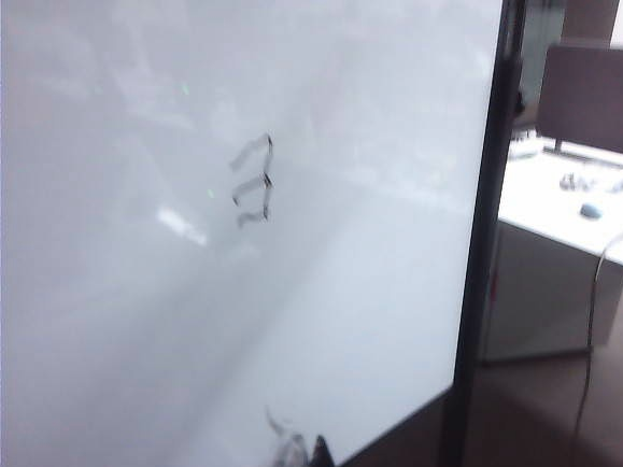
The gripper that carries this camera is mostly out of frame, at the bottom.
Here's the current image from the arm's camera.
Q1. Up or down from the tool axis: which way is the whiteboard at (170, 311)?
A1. down

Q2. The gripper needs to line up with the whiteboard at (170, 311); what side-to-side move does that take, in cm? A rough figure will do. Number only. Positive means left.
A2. 14

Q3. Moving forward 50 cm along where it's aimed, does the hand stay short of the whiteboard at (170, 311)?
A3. nope

